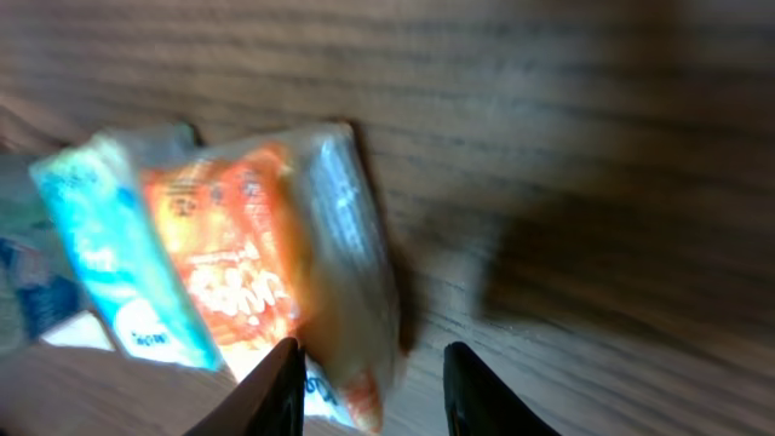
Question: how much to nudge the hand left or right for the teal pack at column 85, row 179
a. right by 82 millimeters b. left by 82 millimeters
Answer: b. left by 82 millimeters

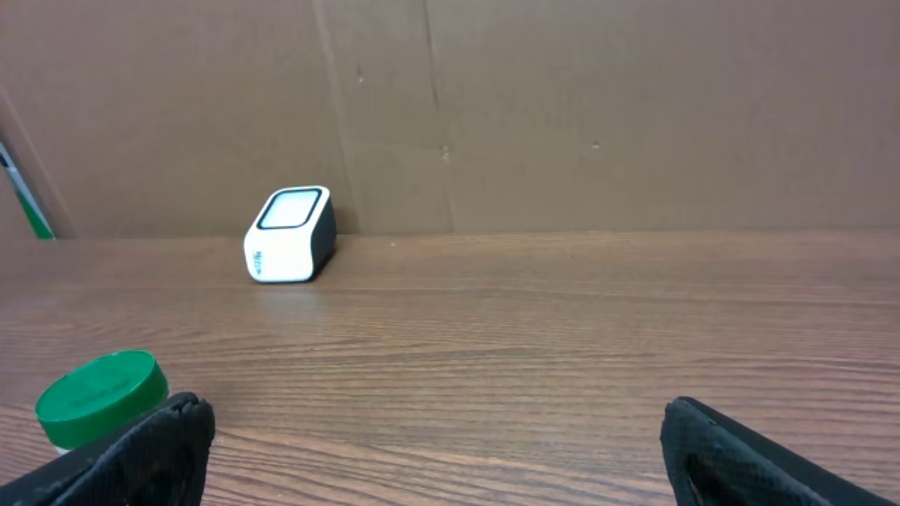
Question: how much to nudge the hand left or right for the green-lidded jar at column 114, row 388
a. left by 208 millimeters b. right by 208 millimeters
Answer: a. left by 208 millimeters

